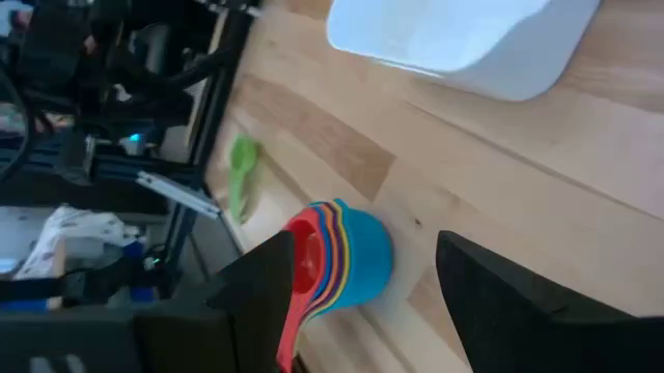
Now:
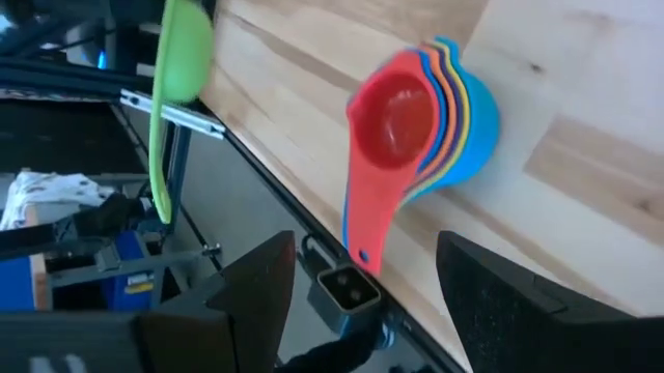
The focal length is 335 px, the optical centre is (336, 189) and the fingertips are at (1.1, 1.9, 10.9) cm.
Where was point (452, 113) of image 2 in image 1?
[336, 258]
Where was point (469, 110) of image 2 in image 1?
[349, 255]
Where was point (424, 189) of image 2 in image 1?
[320, 309]
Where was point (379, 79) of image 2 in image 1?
[297, 221]
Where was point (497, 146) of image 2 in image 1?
[391, 276]
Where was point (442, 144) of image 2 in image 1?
[329, 279]
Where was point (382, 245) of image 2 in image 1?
[292, 354]
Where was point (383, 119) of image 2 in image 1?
[306, 248]
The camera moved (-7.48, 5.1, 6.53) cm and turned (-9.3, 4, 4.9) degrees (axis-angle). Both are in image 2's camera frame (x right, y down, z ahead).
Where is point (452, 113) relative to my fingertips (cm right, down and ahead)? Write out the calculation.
Match in image 1: (336, 258)
Lens distortion: small
Corrected for the turn = (336, 258) rotated by (9.3, -4, -4.9) degrees = (316, 204)
Disparity in x = 316 - 452 = -136 px
Pixels from centre = 316 - 336 = -20 px
Depth = (focal length · move right - pixels from centre · move ahead) / disparity = (335 · (-7.48) - (-20) · 6.53) / (-136) = (-2505.8 - (-130.6)) / (-136) = -2375.2 / (-136) = 17.5 cm
Right of the camera = (x - centre x) · depth / focal length = (452 - 336) · 17.5 / 335 = 6.1 cm
Down from the camera = (y - centre y) · depth / focal length = (113 - 189) · 17.5 / 335 = -4.0 cm
Offset = (right, down, depth) - fingertips = (6.1, -4.0, 17.5) - (1.1, 1.9, 10.9) = (5.0, -5.9, 6.6) cm
Between the fingers? no
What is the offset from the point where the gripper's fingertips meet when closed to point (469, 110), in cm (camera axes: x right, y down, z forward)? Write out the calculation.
Match in image 1: (349, 255)
Lens distortion: small
Corrected for the turn = (349, 255) rotated by (9.3, -4, -4.9) degrees = (329, 199)
Disparity in x = 329 - 469 = -140 px
Pixels from centre = 329 - 336 = -7 px
Depth = (focal length · move right - pixels from centre · move ahead) / disparity = (335 · (-7.48) - (-7) · 6.53) / (-140) = (-2505.8 - (-45.71)) / (-140) = -2460.09 / (-140) = 17.6 cm
Right of the camera = (x - centre x) · depth / focal length = (469 - 336) · 17.6 / 335 = 7.0 cm
Down from the camera = (y - centre y) · depth / focal length = (110 - 189) · 17.6 / 335 = -4.2 cm
Offset = (right, down, depth) - fingertips = (7.0, -4.2, 17.6) - (1.1, 1.9, 10.9) = (5.9, -6.1, 6.7) cm
Between the fingers? no
